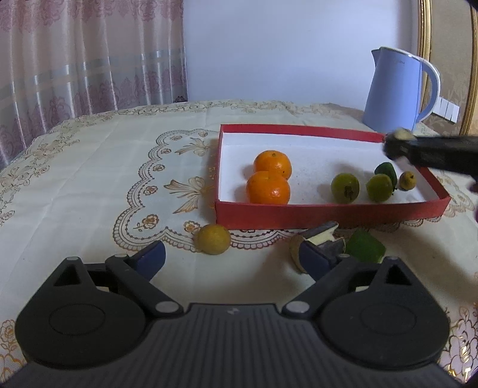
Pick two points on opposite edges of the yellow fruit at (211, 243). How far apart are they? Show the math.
Physical size ≈ 2.4 cm
Opposite edges: (211, 254), (213, 224)
Size in pixels = √((213 - 211)² + (254 - 224)²) = 30 px
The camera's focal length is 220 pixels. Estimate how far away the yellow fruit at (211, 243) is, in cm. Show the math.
Distance = focal length · physical size / size in pixels = 220 · 2.4 / 30 = 17.6 cm
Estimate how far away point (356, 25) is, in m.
0.714
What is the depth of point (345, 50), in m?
0.822
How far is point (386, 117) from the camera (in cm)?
43.2
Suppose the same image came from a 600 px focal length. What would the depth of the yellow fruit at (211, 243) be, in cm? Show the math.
Distance = focal length · physical size / size in pixels = 600 · 2.4 / 30 = 48.0 cm
